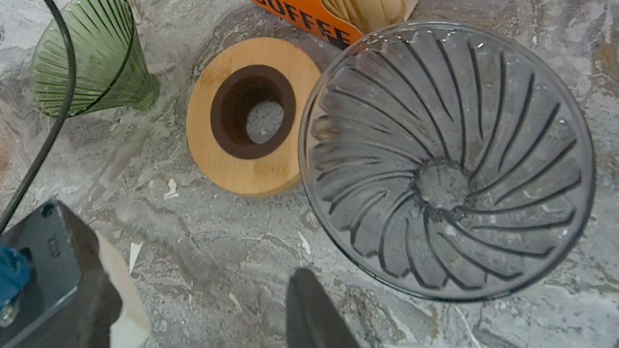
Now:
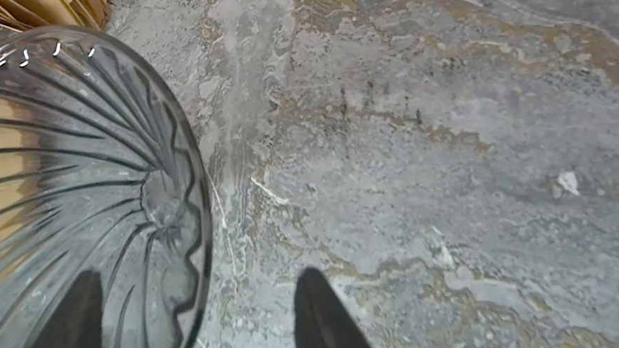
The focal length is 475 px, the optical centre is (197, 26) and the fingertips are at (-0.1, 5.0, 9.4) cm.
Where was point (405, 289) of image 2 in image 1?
out of view
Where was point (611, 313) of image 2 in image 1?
out of view
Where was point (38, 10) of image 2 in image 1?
[364, 18]
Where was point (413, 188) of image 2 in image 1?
out of view
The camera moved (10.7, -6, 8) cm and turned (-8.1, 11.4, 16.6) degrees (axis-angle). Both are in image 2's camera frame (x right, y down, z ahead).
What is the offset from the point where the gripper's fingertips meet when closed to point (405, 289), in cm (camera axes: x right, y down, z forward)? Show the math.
Same point in image 1: out of view, so can't triangulate
Depth by eye ≈ 16.8 cm
Right of the camera ≈ 7.4 cm
Down from the camera ≈ 8.8 cm
Offset = (right, down, depth) - fingertips = (7.4, 8.8, 16.8) - (-0.1, 5.0, 9.4) = (7.5, 3.8, 7.4) cm
Between the fingers? no
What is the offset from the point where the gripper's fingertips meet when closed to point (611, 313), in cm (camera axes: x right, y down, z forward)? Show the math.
Same point in image 1: out of view, so can't triangulate
Depth by eye ≈ 14.5 cm
Right of the camera ≈ 12.7 cm
Down from the camera ≈ 8.3 cm
Offset = (right, down, depth) - fingertips = (12.7, 8.3, 14.5) - (-0.1, 5.0, 9.4) = (12.8, 3.3, 5.1) cm
Between the fingers? no
